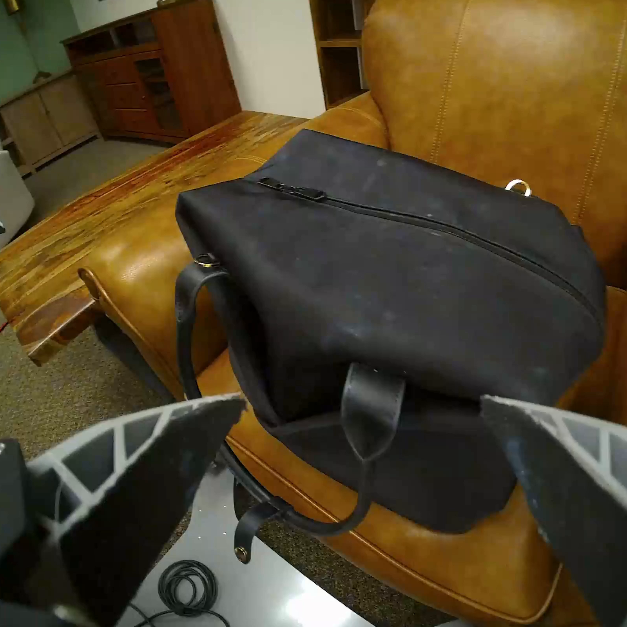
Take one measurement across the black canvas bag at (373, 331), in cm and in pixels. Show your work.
Actual size ≈ 36.0 cm
Endpoints: (178, 357), (604, 302)
Apparent size = √((604 - 178)² + (357 - 302)²) = 430 px
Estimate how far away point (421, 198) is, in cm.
32.9
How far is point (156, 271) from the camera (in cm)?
52.9
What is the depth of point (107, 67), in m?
2.463
